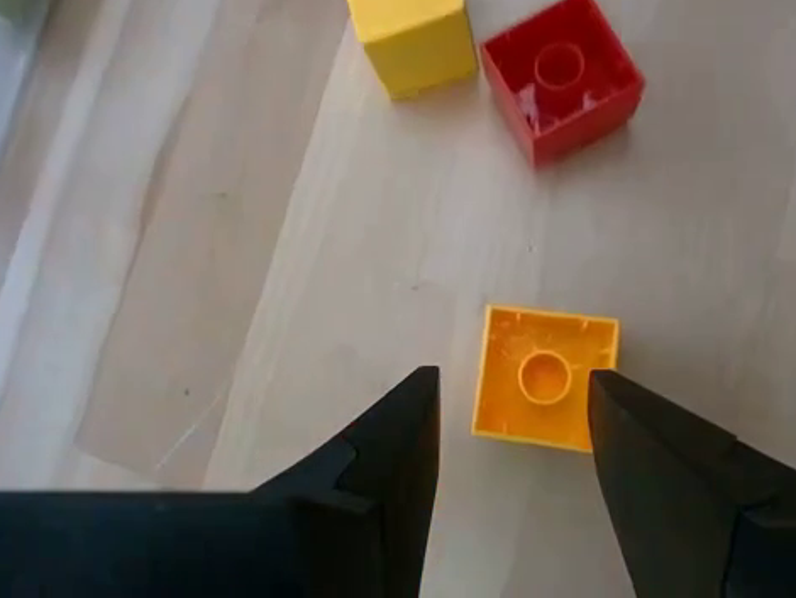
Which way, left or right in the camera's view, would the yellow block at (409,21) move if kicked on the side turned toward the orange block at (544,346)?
left
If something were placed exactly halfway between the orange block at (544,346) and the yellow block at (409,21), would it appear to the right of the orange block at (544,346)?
no
